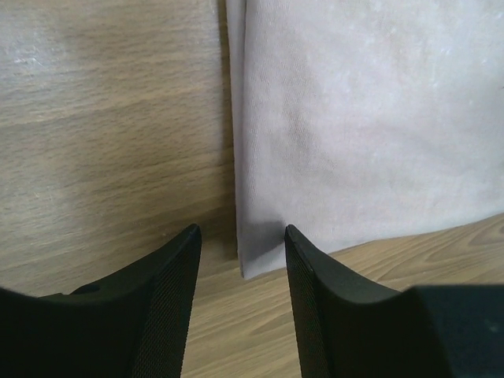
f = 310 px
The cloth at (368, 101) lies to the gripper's right.
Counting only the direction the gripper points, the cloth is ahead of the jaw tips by 47mm.
